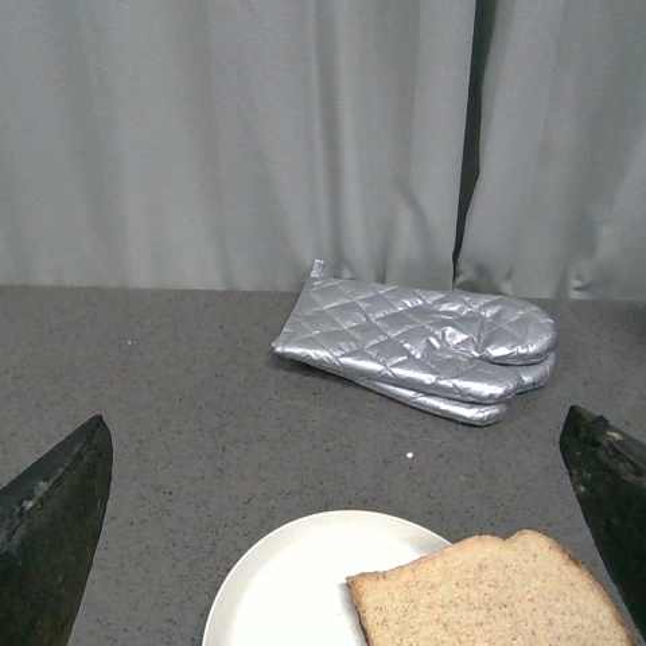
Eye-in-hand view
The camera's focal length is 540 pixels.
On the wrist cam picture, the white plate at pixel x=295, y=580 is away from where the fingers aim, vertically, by 9.9 inches down.
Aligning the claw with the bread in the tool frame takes 4.6 inches to the right and 8.9 inches down.
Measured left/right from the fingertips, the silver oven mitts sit 5.0 inches to the right.
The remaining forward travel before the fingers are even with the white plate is 5.7 inches.
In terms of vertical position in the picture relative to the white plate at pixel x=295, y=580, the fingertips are further up.
